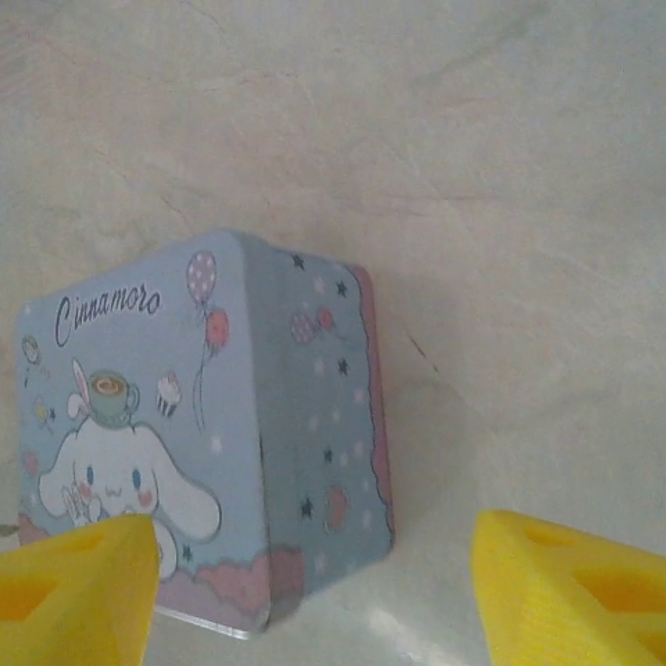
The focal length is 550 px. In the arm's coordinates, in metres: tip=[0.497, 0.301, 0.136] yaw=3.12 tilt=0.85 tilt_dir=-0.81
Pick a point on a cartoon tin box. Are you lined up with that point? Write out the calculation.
Cartoon tin box: pixel (200, 382)
Spot straight below the gripper: (529, 463)
Error right in the picture ≈ -0.083 m
Error up in the picture ≈ 0.028 m
Picture right, in the arm's axes = (cos(yaw), sin(yaw)) = (cos(3.12), sin(3.12)) = (-1.000, 0.022)
Picture up, in the arm's axes = (-sin(yaw), cos(yaw)) = (-0.022, -1.000)
Move = error right * picture right + error up * picture up = -0.083 * (-1.000, 0.022) + 0.028 * (-0.022, -1.000) = (0.082, -0.030) m
Target = tip + move = (0.497, 0.301) + (0.082, -0.030) = (0.579, 0.271) m
Distance to move = sqrt(0.082^2 + (-0.030)^2) = 0.087 m
Lined up (within 0.02 m)? 0.087 >= 0.02, so no
